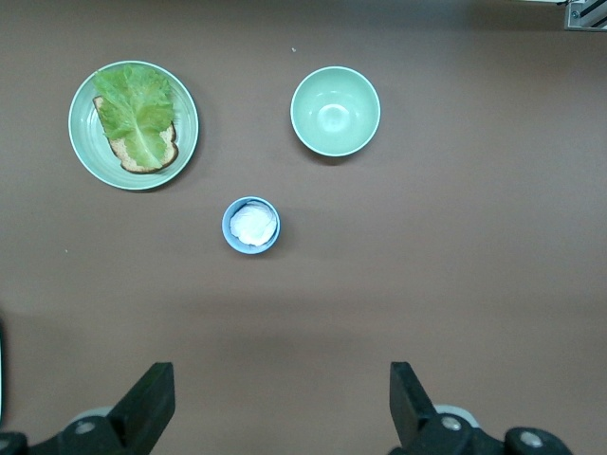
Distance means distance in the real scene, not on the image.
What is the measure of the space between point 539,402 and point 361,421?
316 mm

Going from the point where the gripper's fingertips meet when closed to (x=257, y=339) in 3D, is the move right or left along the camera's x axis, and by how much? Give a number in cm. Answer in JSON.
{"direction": "left", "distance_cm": 7.2}

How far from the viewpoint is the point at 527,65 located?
613mm

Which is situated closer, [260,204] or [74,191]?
[260,204]

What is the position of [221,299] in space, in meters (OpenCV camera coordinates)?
(-0.142, 0.113, 0.614)

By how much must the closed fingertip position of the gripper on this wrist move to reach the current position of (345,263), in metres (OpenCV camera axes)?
(0.076, -0.008, 0.454)

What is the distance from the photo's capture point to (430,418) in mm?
111

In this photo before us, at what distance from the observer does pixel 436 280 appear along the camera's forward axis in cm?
62.5

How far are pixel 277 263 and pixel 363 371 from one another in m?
0.238

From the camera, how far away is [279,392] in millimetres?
625

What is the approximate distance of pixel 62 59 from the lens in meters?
0.588

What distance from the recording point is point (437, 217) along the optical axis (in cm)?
62.0

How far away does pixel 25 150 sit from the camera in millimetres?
591

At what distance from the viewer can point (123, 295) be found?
608 mm

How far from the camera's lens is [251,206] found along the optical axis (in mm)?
561

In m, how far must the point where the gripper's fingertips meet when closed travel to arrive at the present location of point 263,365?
0.490

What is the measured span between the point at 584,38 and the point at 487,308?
19.02 inches

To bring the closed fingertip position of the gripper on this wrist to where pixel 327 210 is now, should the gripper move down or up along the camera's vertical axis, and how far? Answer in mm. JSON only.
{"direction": "up", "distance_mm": 97}

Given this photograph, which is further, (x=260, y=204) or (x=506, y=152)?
(x=506, y=152)

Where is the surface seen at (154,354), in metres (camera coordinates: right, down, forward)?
(-0.256, 0.206, 0.614)

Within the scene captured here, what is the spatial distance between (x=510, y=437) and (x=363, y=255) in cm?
52.3

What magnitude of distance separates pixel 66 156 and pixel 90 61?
0.160 meters

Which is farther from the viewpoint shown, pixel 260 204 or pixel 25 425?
pixel 25 425

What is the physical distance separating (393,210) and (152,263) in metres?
0.411

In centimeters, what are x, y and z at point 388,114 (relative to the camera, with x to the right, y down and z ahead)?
(13.6, -19.5, 60.9)
